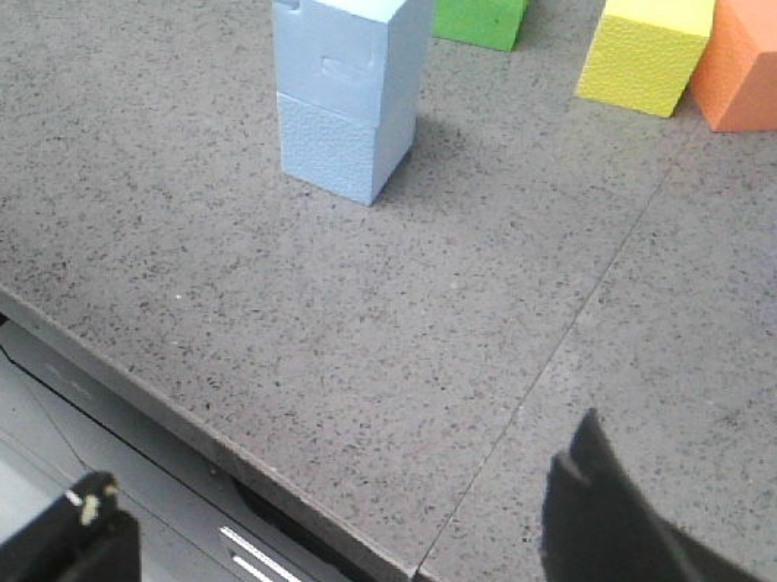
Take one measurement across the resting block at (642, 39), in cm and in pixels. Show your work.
Real size ≈ 6.0 cm
Opposite edges: (599, 25), (699, 58)
Size in the image = √((699 - 599)² + (58 - 25)²) = 105 px
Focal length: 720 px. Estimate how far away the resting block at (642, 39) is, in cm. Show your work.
Distance = focal length × real size / size in the image = 720 × 6.0 / 105 = 41.1 cm
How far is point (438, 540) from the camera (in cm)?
31.1
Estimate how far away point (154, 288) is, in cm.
38.6
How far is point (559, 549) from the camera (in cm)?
10.7
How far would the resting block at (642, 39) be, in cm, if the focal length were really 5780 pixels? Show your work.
Distance = focal length × real size / size in the image = 5780 × 6.0 / 105 = 330.3 cm
